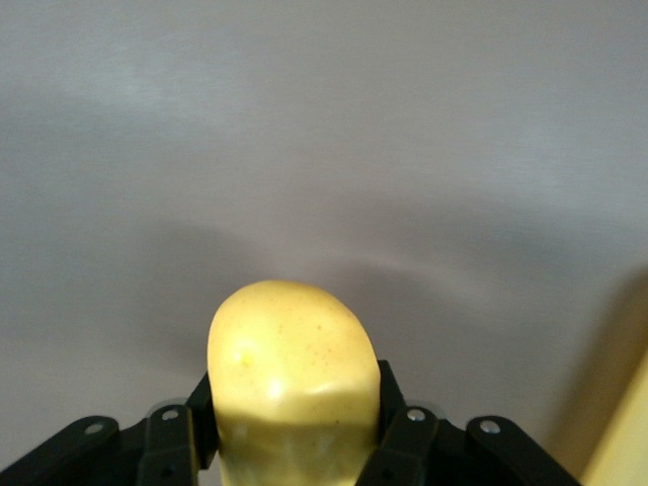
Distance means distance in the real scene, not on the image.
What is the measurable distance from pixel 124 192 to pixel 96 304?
70mm

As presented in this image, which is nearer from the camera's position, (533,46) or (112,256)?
(533,46)

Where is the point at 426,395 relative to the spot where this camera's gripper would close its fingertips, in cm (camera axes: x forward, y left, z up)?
(6.9, -7.0, -2.6)

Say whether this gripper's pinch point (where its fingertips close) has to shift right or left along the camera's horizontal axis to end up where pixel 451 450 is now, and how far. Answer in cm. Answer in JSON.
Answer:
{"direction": "right", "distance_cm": 4.4}

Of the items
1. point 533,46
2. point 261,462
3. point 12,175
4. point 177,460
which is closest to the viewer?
point 177,460

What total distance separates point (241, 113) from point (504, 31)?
0.455 ft

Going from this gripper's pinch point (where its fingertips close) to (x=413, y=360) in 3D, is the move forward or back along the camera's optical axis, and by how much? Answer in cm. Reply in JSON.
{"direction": "forward", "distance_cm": 6.5}

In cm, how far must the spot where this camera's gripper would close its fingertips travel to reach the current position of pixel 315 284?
7.2

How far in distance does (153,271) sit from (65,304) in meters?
0.060

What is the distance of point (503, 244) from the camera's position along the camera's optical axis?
0.701 ft

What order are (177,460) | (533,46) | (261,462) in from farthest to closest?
(533,46) > (261,462) > (177,460)

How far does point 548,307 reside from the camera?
0.220 m

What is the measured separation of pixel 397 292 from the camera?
22.2 centimetres

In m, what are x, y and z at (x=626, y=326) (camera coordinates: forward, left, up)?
(0.219, -0.169, -0.045)

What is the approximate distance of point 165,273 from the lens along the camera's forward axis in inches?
8.90

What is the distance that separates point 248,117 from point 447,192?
0.369 ft

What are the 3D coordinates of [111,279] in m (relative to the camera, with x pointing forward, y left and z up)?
(0.228, 0.126, -0.019)

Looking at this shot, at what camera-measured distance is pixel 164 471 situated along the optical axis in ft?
0.276

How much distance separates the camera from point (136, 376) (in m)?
0.240

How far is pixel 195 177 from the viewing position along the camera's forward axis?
0.703 ft

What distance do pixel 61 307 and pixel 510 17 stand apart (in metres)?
0.294

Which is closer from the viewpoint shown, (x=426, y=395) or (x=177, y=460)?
(x=177, y=460)

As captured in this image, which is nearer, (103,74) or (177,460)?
(177,460)

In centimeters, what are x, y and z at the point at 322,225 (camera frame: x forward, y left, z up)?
(21.6, 0.3, 1.2)

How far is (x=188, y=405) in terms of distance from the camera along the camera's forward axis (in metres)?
0.122

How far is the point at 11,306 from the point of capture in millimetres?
235

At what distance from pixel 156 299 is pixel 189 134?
9.7 centimetres
